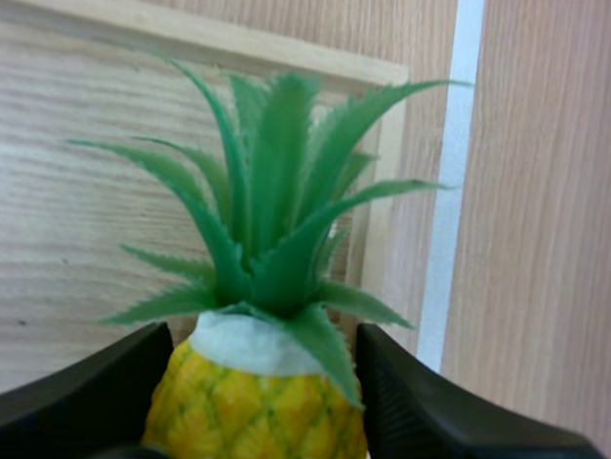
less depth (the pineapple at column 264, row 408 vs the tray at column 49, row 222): The pineapple.
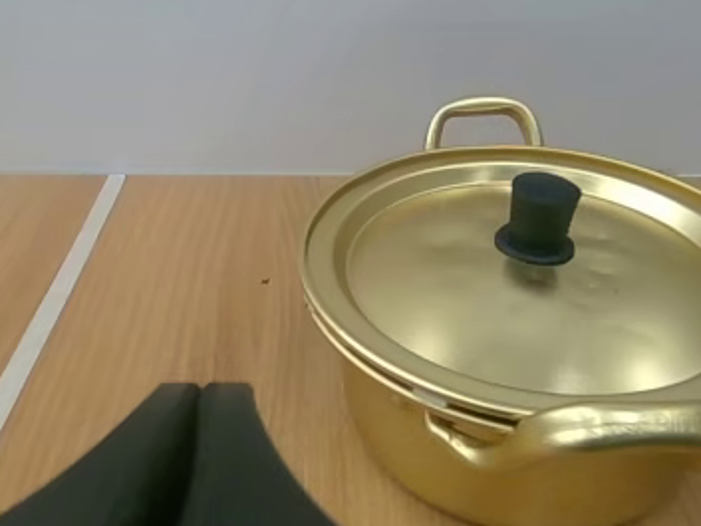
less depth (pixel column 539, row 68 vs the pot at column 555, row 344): The pot at column 555, row 344.
